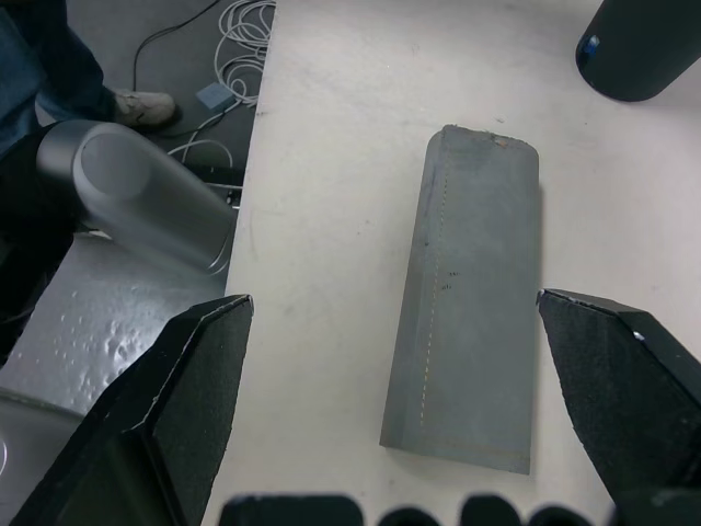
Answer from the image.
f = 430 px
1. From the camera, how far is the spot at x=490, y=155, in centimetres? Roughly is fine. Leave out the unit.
21
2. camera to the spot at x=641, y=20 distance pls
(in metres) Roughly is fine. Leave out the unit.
0.23
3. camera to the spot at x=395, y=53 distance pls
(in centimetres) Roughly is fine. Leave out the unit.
27
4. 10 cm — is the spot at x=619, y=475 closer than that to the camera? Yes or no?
Yes
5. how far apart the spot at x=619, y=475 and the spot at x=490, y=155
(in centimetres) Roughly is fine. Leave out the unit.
17
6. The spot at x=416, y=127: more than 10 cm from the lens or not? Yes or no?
Yes
